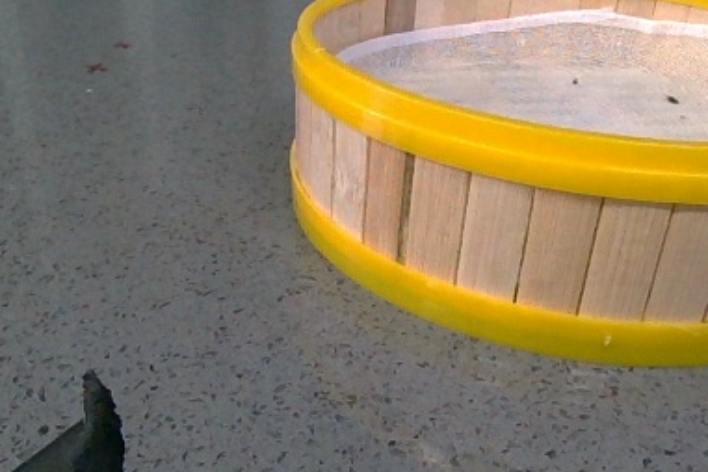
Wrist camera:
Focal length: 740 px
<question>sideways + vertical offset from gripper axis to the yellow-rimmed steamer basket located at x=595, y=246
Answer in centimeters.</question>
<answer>5.5 right and 2.2 down</answer>
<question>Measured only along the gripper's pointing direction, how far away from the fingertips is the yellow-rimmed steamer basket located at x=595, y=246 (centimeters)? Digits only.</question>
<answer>9.9</answer>
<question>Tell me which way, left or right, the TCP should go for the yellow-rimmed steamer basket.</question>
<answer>right</answer>
